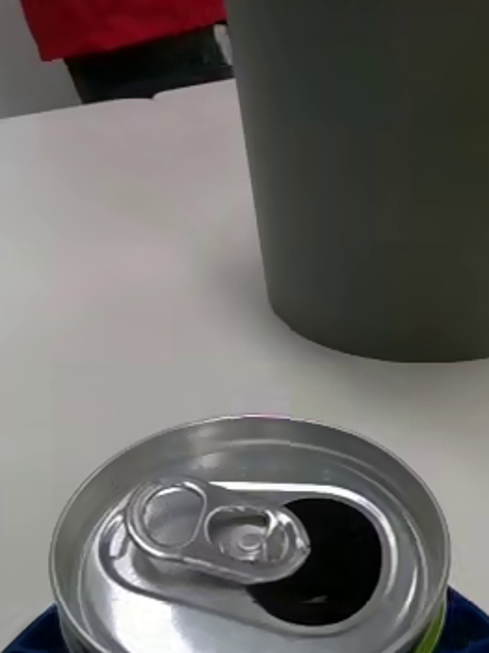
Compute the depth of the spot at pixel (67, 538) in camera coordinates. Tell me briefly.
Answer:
About 4.2 inches from the camera.
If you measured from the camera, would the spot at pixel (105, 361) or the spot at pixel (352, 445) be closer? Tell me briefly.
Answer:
The spot at pixel (352, 445) is closer to the camera.
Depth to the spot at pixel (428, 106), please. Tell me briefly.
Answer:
The spot at pixel (428, 106) sits about 10.7 inches away.
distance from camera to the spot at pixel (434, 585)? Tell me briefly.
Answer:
Estimated at 3.9 inches.
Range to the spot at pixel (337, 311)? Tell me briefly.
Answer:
It's roughly 13.2 inches from the lens.
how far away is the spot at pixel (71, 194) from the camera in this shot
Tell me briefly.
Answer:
Looks like 22.7 inches.
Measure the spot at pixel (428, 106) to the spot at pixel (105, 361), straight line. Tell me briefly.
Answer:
Close to 7.1 inches.
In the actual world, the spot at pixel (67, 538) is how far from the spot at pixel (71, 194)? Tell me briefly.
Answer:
Best guess: 19.7 inches.
